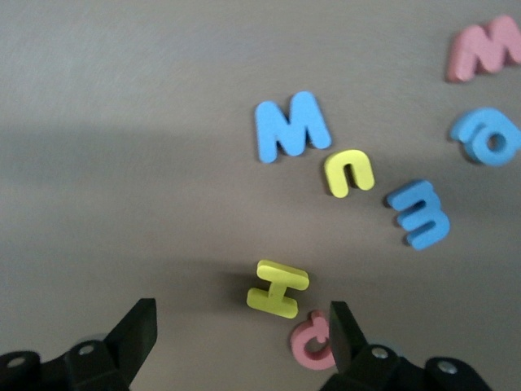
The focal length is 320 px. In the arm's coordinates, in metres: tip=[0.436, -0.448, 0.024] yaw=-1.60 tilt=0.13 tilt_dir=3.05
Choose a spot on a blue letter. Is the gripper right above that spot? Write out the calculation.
Blue letter: pixel (275, 129)
Going straight down, the gripper lands at: (246, 291)
Error right in the image ≈ 0.018 m
Error up in the image ≈ 0.096 m
Image right, in the arm's axes = (cos(yaw), sin(yaw)) = (cos(-1.60), sin(-1.60)) = (-0.029, -1.000)
Image up, in the arm's axes = (-sin(yaw), cos(yaw)) = (1.000, -0.029)
Move = error right × image right + error up × image up = 0.018 × (-0.029, -1.000) + 0.096 × (1.000, -0.029) = (0.095, -0.021) m
New position = tip + move = (0.436, -0.448) + (0.095, -0.021) = (0.531, -0.469) m
Distance to move = √(0.095² + (-0.021)²) = 0.097 m
Lined up (within 0.02 m)? 0.097 ≥ 0.02, so no
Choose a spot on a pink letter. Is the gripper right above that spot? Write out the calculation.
Pink letter: pixel (482, 49)
Going straight down, the gripper lands at: (246, 291)
Error right in the image ≈ 0.122 m
Error up in the image ≈ 0.134 m
Image right, in the arm's axes = (cos(yaw), sin(yaw)) = (cos(-1.60), sin(-1.60)) = (-0.029, -1.000)
Image up, in the arm's axes = (-sin(yaw), cos(yaw)) = (1.000, -0.029)
Move = error right × image right + error up × image up = 0.122 × (-0.029, -1.000) + 0.134 × (1.000, -0.029) = (0.130, -0.126) m
New position = tip + move = (0.436, -0.448) + (0.130, -0.126) = (0.566, -0.574) m
Distance to move = √(0.130² + (-0.126)²) = 0.181 m
Lined up (within 0.02 m)? 0.181 ≥ 0.02, so no
